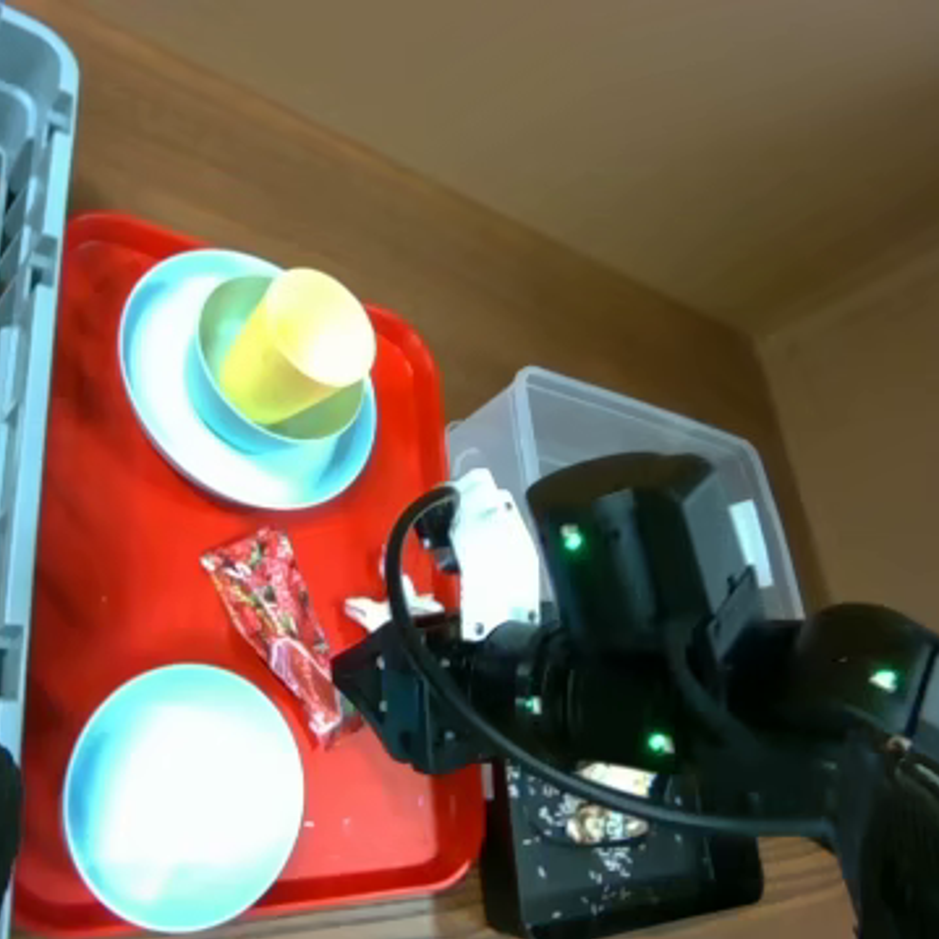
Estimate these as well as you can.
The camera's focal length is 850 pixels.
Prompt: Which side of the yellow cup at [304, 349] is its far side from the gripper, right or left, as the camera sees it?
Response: Left.

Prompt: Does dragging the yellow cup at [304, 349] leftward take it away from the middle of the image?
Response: Yes.

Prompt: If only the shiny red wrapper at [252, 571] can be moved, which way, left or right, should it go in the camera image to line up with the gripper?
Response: Right.

